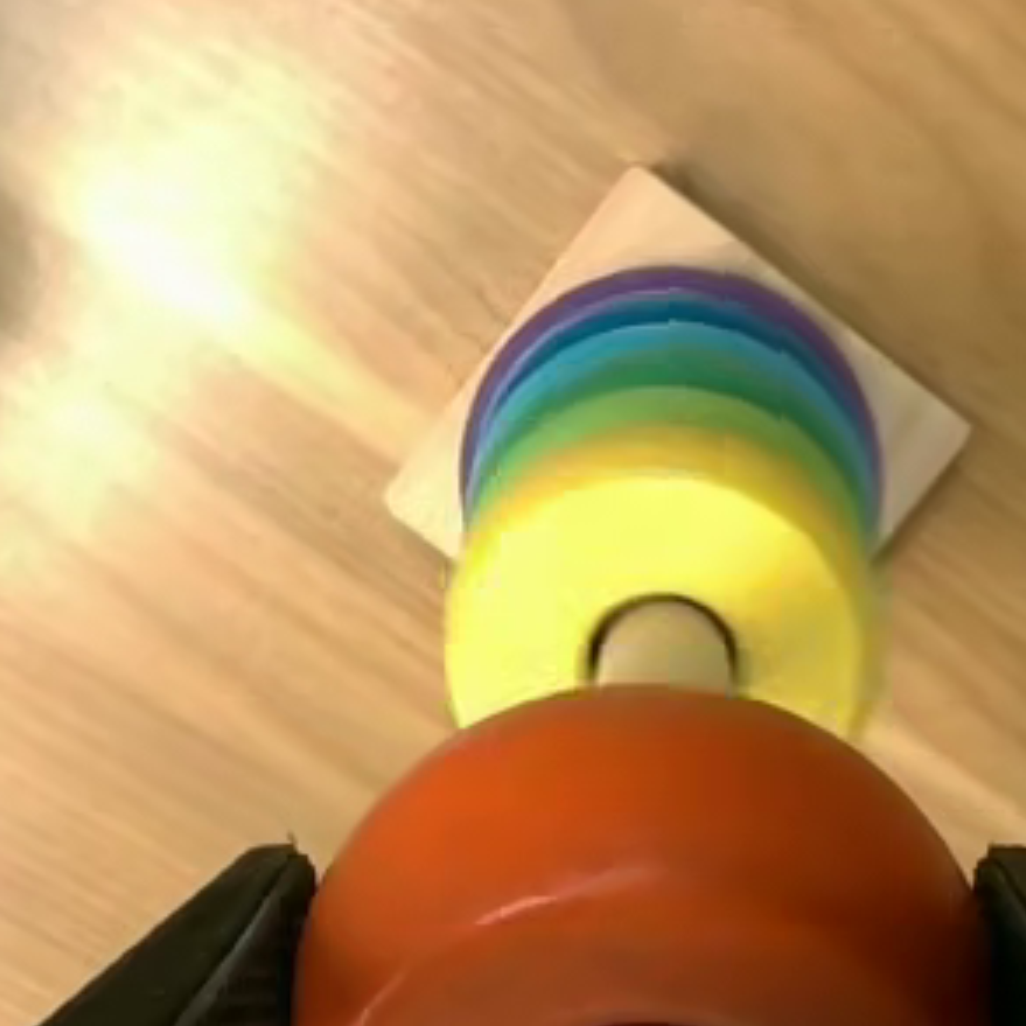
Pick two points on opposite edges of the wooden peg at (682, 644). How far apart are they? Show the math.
True span ≈ 1.5 cm
Endpoints: (595, 639), (735, 648)
Span in pixels = sqrt((735 - 595)^2 + (648 - 639)^2) = 140 px
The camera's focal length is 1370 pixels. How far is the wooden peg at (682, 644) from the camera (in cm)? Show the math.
Distance = focal length * true span / span in pixels = 1370 * 1.5 / 140 = 14.7 cm
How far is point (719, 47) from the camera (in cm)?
27.1
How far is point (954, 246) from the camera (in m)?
0.277
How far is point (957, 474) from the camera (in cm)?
28.5
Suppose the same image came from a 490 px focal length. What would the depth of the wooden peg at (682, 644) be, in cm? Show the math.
Distance = focal length * true span / span in pixels = 490 * 1.5 / 140 = 5.2 cm
